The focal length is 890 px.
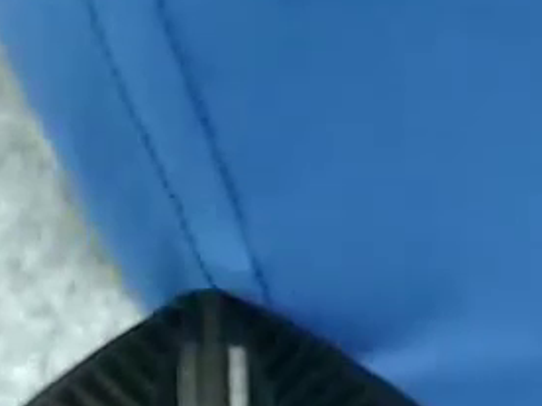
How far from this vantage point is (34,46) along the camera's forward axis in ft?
0.413

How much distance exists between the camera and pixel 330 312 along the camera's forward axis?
0.449 feet

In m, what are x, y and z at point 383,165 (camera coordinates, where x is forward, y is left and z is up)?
(0.124, -0.016, 0.005)

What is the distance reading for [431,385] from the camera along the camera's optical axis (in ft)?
0.465

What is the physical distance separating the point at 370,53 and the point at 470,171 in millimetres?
22

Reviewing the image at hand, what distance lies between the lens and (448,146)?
0.122m

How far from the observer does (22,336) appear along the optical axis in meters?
0.158

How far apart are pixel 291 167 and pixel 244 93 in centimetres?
1.3

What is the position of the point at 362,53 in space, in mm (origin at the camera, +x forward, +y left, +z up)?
(119, -12, 20)

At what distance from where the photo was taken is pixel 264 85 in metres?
0.124

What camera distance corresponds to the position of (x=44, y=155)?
138mm

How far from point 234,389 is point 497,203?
0.146 ft

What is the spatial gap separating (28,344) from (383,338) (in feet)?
0.208

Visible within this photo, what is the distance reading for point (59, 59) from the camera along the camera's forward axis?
126mm

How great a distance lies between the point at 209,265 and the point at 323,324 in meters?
0.020

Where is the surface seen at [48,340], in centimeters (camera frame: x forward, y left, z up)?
(15.8, 3.9, -2.4)

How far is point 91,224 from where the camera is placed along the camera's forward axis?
0.145 meters

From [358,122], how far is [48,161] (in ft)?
0.164
